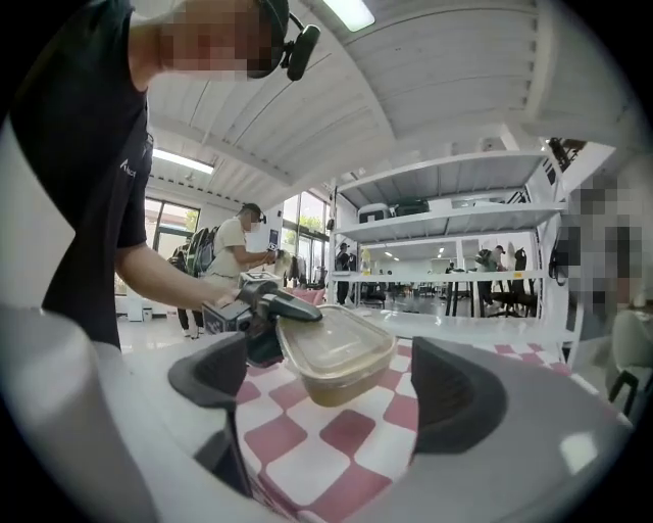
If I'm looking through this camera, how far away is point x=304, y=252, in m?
6.573 m
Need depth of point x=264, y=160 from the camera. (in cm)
240.6 cm
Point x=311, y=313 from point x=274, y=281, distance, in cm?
10.5 cm
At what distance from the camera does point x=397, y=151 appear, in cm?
177.4 cm
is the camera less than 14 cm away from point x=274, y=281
No
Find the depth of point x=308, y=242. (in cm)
676.1 cm
